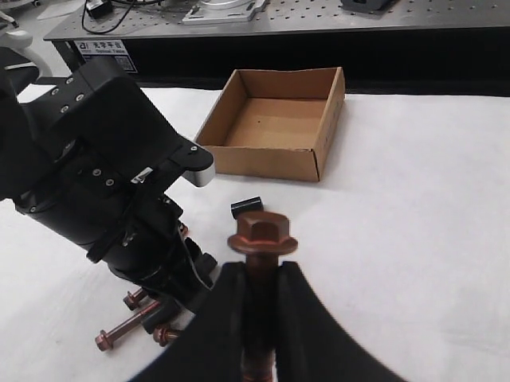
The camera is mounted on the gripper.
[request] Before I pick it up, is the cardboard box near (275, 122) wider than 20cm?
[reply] No.
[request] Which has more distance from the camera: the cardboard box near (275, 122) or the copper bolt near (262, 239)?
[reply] The cardboard box.
